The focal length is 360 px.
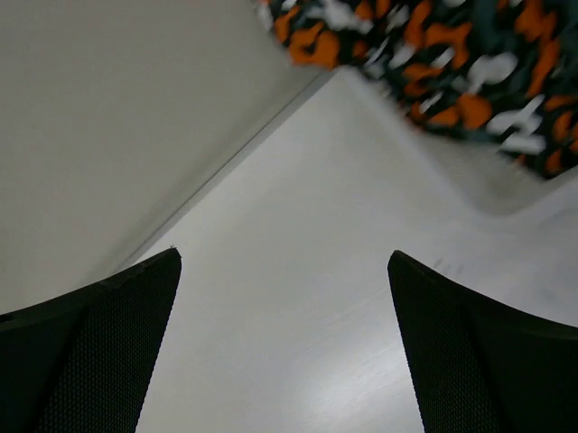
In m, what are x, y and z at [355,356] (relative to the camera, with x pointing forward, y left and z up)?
(0.401, -0.066, -0.162)

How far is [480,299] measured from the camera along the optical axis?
94 millimetres

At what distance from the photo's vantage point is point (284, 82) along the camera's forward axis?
19.07 inches

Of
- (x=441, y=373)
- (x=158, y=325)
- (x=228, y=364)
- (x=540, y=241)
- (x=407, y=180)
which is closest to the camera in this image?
(x=441, y=373)

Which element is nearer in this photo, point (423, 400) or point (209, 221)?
point (423, 400)

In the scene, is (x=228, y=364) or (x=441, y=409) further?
(x=228, y=364)

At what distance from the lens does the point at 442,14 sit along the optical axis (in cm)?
32.7

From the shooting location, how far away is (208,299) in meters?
0.53

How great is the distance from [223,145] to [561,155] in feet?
1.33

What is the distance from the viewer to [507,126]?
296 mm

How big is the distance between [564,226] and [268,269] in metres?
0.33

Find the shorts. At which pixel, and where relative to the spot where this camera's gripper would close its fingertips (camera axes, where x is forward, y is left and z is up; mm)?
(452,54), offset (175, -149, 166)

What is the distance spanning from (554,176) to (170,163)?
45.2 centimetres

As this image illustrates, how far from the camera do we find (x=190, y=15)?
0.36m

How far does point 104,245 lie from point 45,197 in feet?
0.48

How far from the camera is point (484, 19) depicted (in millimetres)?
306

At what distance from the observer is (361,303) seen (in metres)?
0.41

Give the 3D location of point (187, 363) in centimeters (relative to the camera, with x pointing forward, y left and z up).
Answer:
(52.3, 16.3, -22.2)
